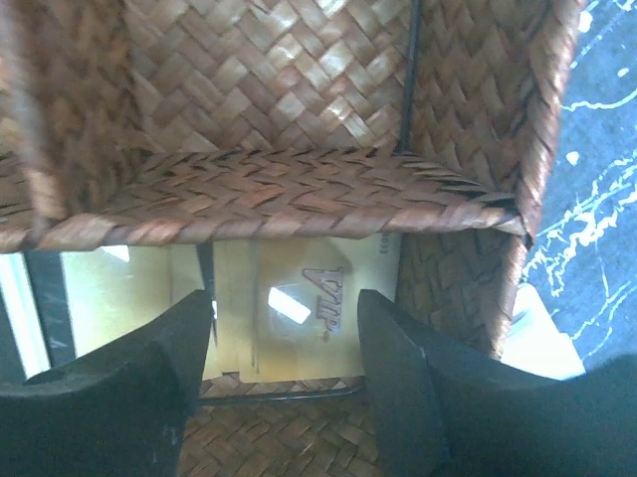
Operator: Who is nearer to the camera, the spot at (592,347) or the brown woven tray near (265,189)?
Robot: The brown woven tray near (265,189).
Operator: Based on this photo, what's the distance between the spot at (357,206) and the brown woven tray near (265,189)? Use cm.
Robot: 2.6 centimetres.
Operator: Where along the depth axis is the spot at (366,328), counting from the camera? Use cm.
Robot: 12.9 centimetres.
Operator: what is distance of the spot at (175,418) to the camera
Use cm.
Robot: 9.9 centimetres.
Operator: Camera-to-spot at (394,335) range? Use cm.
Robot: 9.9 centimetres.
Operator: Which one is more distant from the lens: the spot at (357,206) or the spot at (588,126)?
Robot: The spot at (588,126).
